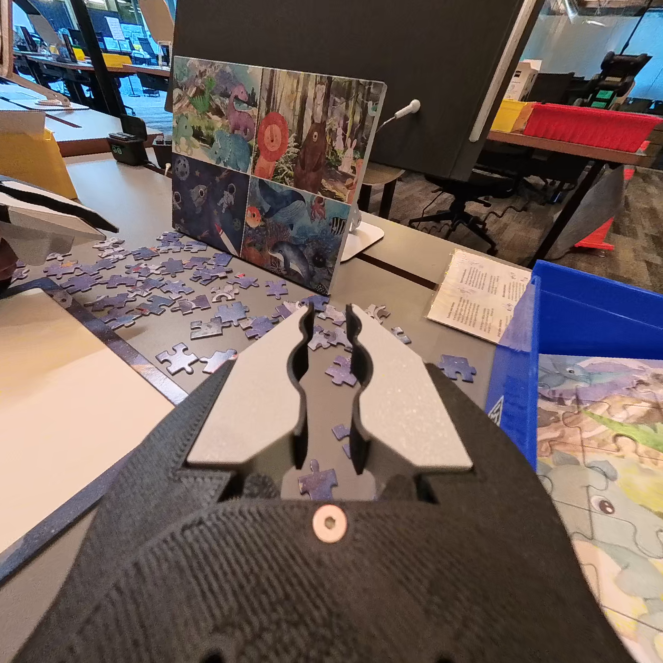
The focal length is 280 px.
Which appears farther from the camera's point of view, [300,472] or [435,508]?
[300,472]

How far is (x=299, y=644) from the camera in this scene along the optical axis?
3.8 centimetres

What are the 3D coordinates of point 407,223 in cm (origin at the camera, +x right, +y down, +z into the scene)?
(63.7, -90.4, 233.7)

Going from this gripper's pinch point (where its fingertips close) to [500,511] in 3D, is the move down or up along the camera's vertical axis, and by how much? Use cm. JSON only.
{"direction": "down", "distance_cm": 5.0}

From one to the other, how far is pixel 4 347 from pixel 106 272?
0.135 m

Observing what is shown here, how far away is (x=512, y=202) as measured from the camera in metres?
3.030

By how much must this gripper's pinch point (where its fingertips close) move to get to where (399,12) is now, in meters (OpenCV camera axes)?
(0.066, -0.295, 0.117)

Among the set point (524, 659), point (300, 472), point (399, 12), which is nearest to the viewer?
point (524, 659)

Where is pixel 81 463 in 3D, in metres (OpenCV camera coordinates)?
(-0.175, 0.092, 0.195)

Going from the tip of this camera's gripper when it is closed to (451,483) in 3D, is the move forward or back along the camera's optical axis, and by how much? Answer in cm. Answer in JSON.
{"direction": "back", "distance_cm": 9.3}

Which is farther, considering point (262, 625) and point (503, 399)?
point (503, 399)

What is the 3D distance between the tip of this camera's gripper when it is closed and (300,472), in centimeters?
13.0

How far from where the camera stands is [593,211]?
1.532 m

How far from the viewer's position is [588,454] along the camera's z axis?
0.193m

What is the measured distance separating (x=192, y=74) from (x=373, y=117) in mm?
263

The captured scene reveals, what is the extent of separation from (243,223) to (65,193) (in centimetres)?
38.1

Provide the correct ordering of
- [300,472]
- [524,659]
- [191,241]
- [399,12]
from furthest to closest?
[191,241]
[399,12]
[300,472]
[524,659]

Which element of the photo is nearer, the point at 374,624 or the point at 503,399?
the point at 374,624

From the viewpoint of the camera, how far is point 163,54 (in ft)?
7.008

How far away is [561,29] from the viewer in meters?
4.019

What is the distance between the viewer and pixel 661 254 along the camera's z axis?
7.615 ft

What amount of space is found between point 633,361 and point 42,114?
2.473 ft

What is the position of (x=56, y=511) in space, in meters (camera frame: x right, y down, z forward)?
(-0.172, 0.113, 0.174)

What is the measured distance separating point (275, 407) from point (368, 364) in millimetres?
35

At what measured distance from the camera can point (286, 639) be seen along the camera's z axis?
38 mm

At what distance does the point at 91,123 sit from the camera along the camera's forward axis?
866 millimetres

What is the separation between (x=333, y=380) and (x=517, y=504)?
211 millimetres
